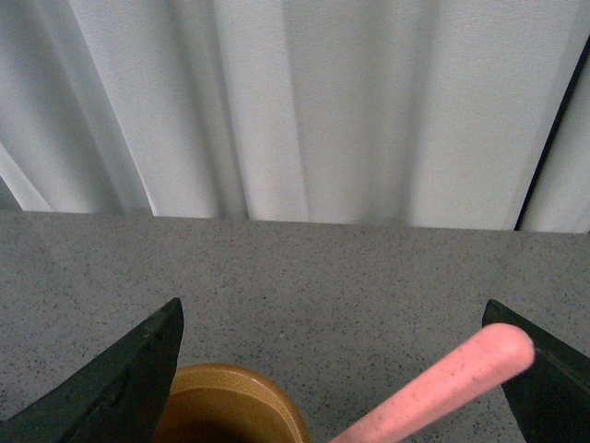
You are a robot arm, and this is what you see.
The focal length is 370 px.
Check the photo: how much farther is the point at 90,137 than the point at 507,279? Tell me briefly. Around 4.8 in, I think.
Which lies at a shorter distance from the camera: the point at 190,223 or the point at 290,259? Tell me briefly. Going with the point at 290,259.
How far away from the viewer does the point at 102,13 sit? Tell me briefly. Around 12.1 in.
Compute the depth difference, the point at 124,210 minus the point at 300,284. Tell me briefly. 6.9 in behind.
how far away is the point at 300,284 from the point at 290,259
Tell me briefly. Straight line: 1.5 in.
